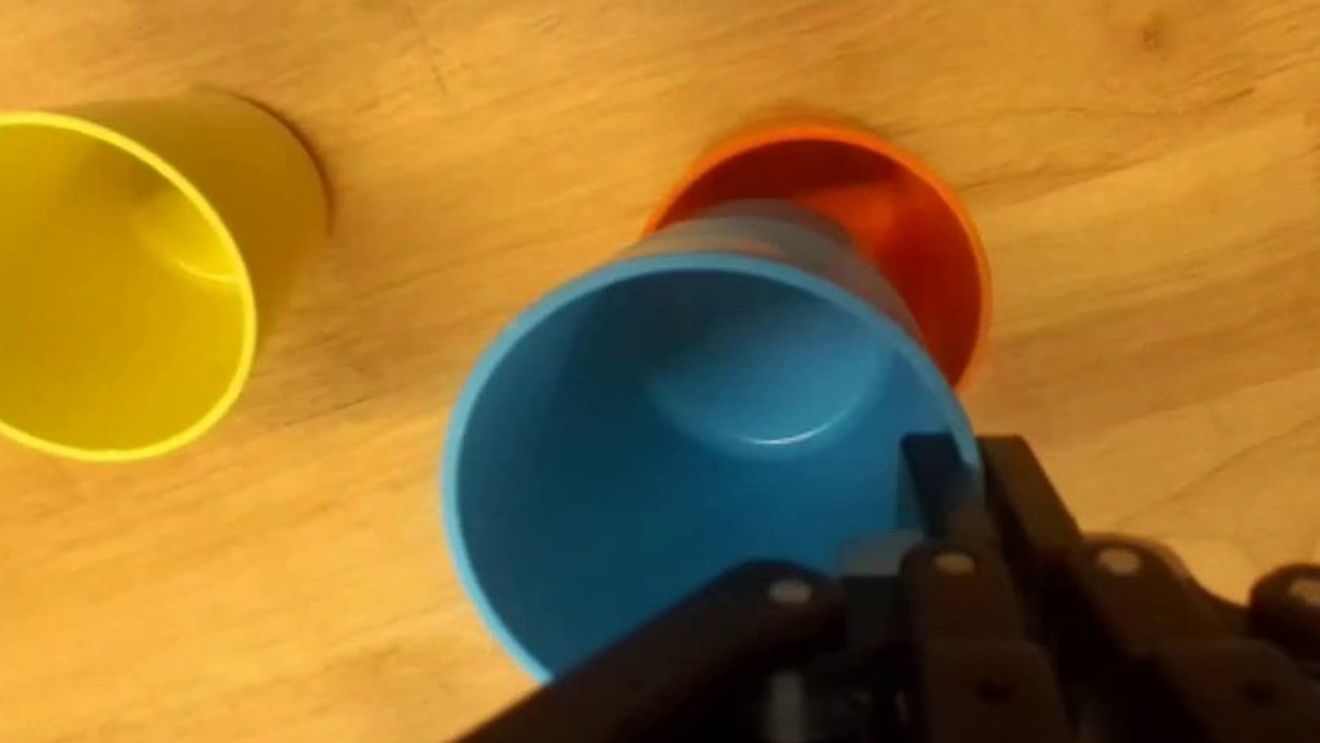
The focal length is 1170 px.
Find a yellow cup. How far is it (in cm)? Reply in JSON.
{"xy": [102, 230], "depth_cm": 31.1}
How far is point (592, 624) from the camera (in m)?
0.187
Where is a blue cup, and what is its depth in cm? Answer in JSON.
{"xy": [691, 405], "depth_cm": 25.1}
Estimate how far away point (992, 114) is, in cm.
31.3
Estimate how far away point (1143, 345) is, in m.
0.340
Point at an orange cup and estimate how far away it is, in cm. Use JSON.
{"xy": [832, 169], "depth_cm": 30.4}
